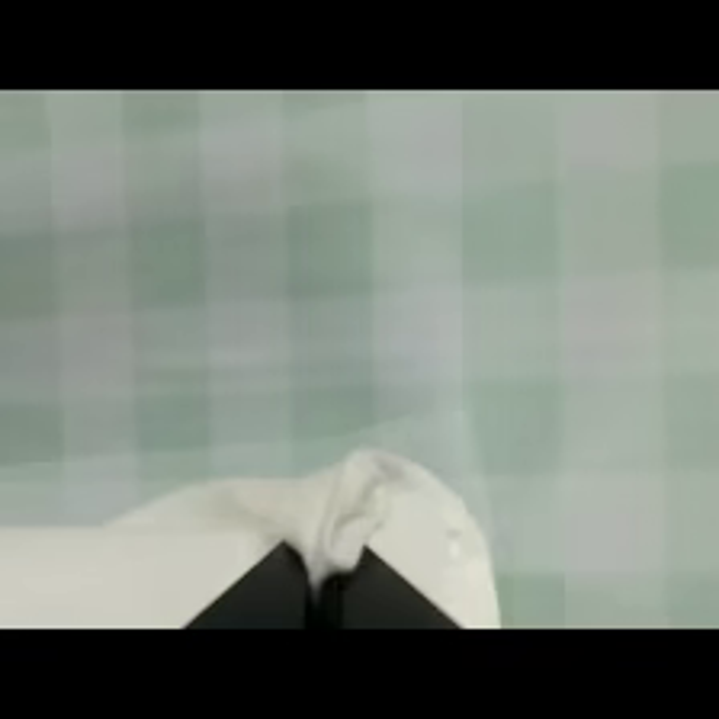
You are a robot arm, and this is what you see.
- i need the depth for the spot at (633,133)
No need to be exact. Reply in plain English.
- Judging by eye, the spot at (633,133) is 309 millimeters from the camera.
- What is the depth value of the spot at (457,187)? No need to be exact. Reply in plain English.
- From where the picture was taken, the spot at (457,187) is about 326 millimeters away.
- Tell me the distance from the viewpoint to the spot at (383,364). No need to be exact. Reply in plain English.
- The camera sees the spot at (383,364) at a depth of 336 millimeters.
